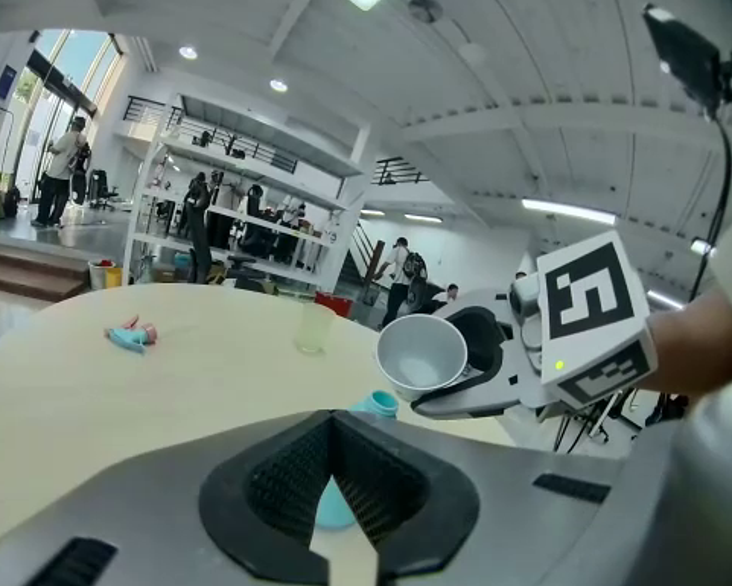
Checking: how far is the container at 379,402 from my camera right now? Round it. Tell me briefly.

That's 0.18 meters.

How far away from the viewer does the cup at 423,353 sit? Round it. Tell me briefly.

Approximately 0.23 meters.

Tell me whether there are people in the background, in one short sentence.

Yes, there are people in the background.

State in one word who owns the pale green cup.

Unknown

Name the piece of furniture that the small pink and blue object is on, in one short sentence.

The small pink and blue object is on the table.

